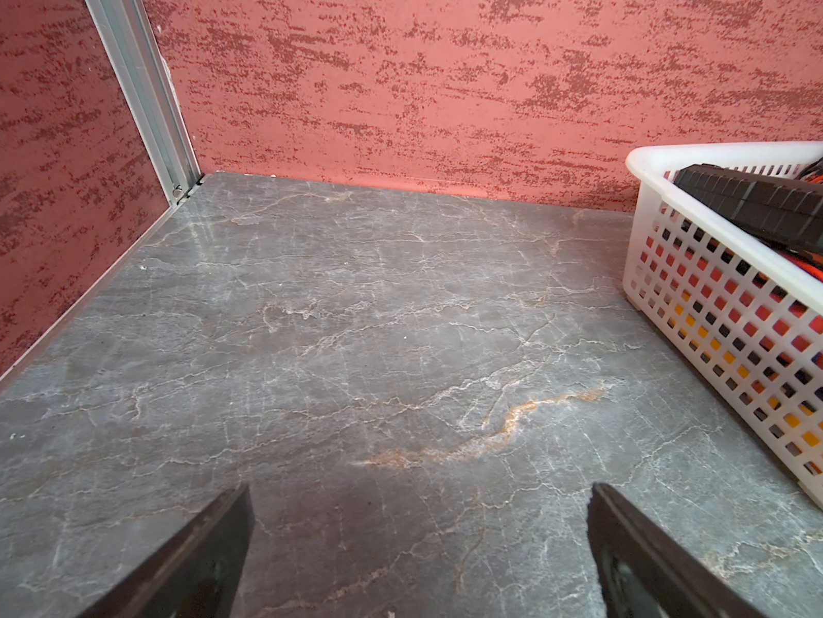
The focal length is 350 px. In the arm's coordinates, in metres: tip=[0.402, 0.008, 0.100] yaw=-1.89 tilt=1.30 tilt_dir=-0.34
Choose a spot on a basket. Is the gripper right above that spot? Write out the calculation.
Basket: at (728, 342)
Where the gripper would land: (399, 585)
Gap right in the image ≈ 0.199 m
Gap up in the image ≈ 0.110 m
Image right, in the arm's axes = (cos(yaw), sin(yaw)) = (cos(-1.89), sin(-1.89)) = (-0.314, -0.949)
Image up, in the arm's axes = (-sin(yaw), cos(yaw)) = (0.949, -0.314)
Move = gap right * image right + gap up * image up = 0.199 * (-0.314, -0.949) + 0.110 * (0.949, -0.314) = (0.042, -0.223) m
Goal = tip + move = (0.402, 0.008) + (0.042, -0.223) = (0.444, -0.215) m
Distance to move = sqrt(0.042^2 + (-0.223)^2) = 0.227 m
Lined up (within 0.02 m)? 0.227 >= 0.02, so no
